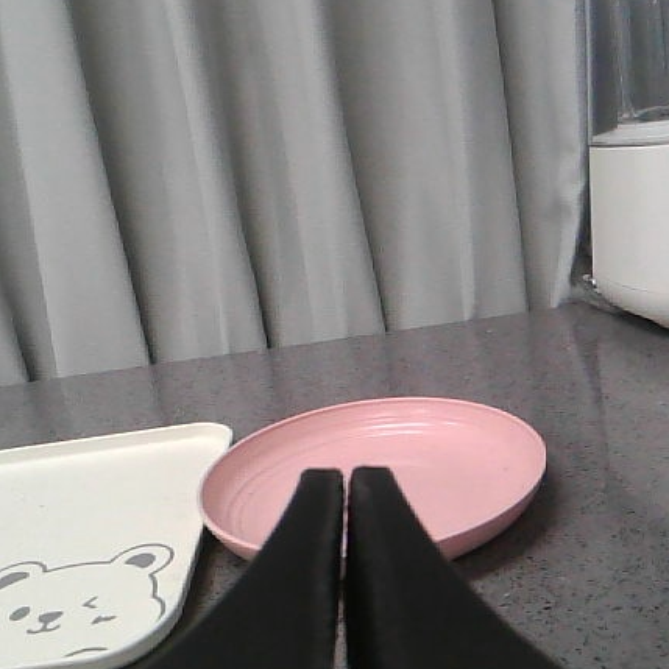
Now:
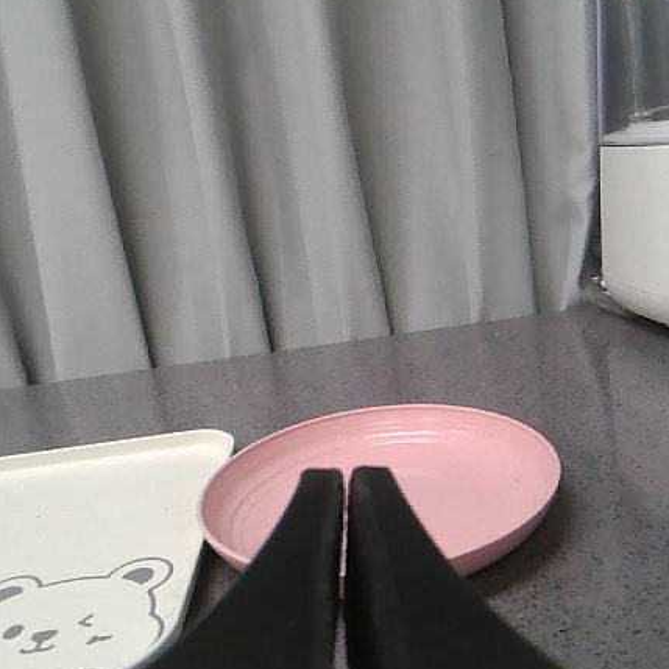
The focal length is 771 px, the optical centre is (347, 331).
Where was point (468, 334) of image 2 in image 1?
[461, 331]
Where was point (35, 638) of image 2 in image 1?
[41, 619]
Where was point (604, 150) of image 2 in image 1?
[593, 151]
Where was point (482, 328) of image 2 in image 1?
[475, 324]
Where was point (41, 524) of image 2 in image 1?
[45, 513]
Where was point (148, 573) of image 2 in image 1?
[150, 558]
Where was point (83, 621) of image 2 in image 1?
[87, 603]
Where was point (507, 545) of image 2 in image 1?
[494, 528]
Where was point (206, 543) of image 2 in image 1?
[206, 529]
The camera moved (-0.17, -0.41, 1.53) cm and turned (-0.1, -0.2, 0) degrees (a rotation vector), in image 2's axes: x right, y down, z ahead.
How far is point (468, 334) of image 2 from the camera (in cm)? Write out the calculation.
Same point in image 1: (461, 331)
Lens distortion: small
Without the rotation = (461, 331) rotated by (0.1, 0.2, 0) degrees = (464, 330)
Disparity in x = 464 − 468 = -4 px, too small to triangulate
Depth ≈ 78.0 cm
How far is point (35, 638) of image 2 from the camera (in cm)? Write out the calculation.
Same point in image 1: (41, 619)
Lens distortion: small
Without the rotation = (41, 619) rotated by (0.1, 0.2, 0) degrees = (44, 617)
Disparity in y = 617 − 638 = -21 px
Pixels from centre = 617 − 331 = 286 px
Depth = (focal length × move down − pixels from centre × move ahead) / disparity = (771 × (-0.41) − 286 × 1.53) / (-21) = (-316.11 − 437.58) / (-21) = -753.69 / (-21) = 35.9 cm
